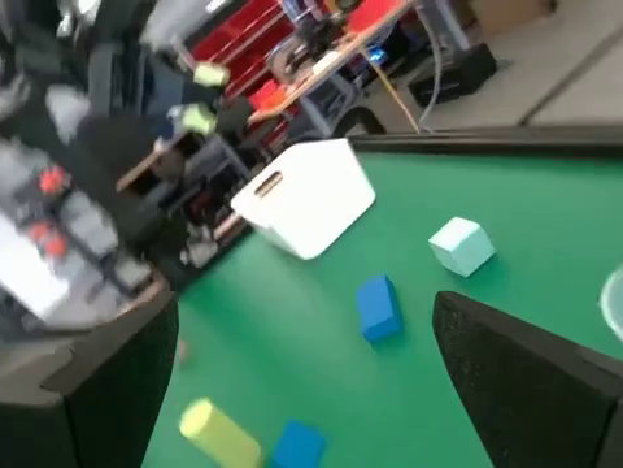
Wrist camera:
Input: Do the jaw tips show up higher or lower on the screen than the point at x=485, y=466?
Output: higher
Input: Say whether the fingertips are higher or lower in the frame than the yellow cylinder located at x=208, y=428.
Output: higher
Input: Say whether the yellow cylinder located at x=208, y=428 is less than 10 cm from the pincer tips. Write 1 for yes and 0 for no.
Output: 0
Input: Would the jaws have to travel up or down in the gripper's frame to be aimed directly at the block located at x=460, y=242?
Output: down
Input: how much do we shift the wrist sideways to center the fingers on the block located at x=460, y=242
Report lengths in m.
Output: right by 0.134 m
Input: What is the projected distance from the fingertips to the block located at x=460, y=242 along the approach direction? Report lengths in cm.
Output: 19.1 cm
